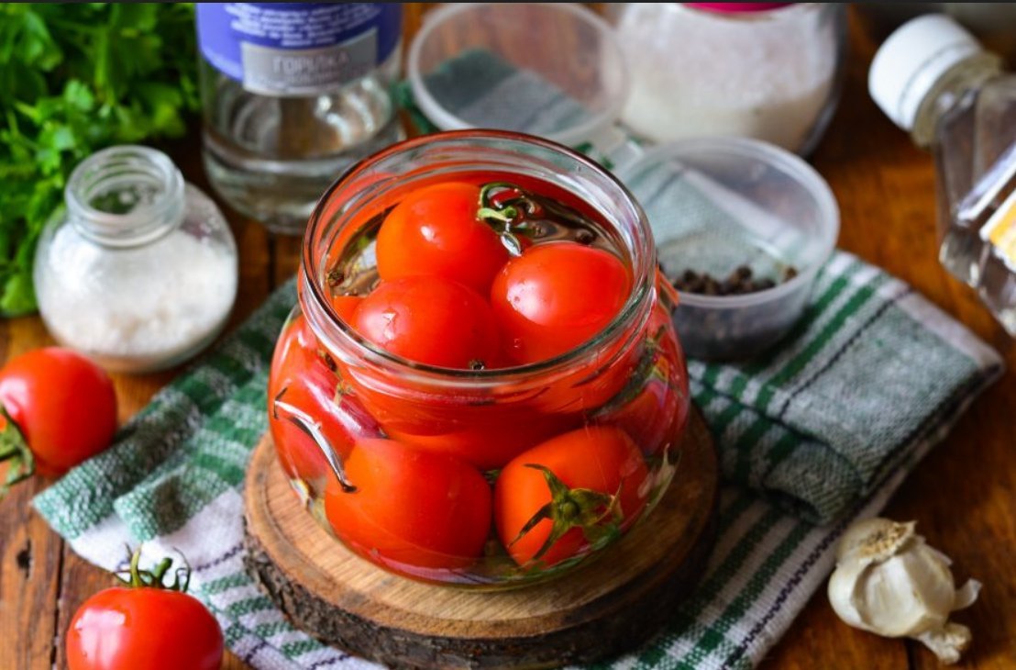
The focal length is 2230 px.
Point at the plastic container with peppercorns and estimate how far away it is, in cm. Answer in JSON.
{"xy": [735, 239], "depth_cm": 64.8}
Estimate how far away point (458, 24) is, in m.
0.707
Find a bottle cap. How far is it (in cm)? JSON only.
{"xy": [915, 64], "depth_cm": 63.8}
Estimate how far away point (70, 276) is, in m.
0.596
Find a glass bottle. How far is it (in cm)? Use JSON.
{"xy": [135, 263], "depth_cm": 59.7}
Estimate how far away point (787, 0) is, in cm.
64.6
